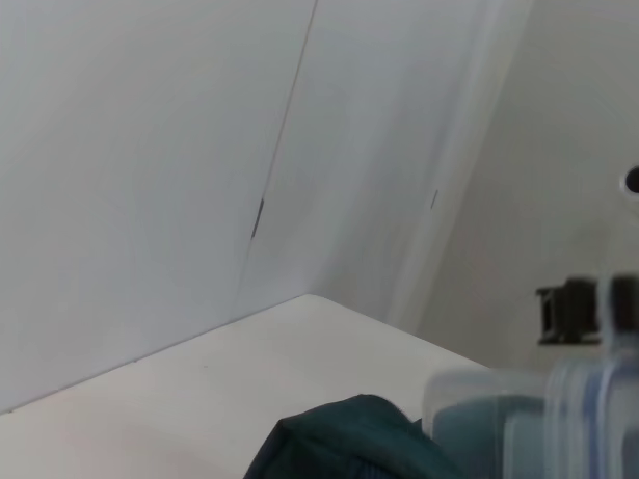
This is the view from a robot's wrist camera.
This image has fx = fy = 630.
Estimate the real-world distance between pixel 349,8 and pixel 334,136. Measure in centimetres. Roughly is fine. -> approx 15 cm
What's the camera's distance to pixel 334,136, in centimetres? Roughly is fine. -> Around 78 cm.
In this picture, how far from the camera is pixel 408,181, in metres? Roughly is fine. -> Its depth is about 1.15 m.
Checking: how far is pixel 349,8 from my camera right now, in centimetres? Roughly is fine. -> The depth is 69 cm.
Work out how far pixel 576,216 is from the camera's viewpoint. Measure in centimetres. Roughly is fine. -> I'd estimate 161 cm.
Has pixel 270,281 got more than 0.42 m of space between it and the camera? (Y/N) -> Y
